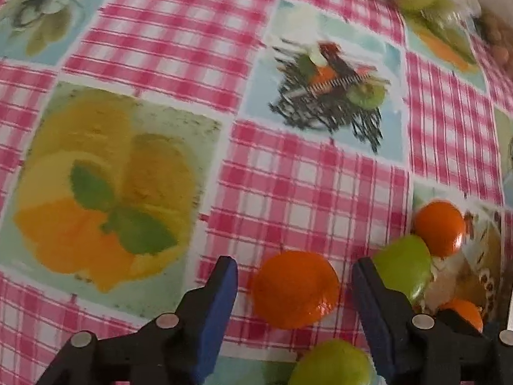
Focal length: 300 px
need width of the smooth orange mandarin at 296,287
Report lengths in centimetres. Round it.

4

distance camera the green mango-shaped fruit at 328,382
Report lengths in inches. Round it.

4

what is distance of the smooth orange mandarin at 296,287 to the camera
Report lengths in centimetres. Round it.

12

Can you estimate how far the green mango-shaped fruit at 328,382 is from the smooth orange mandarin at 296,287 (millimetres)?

48

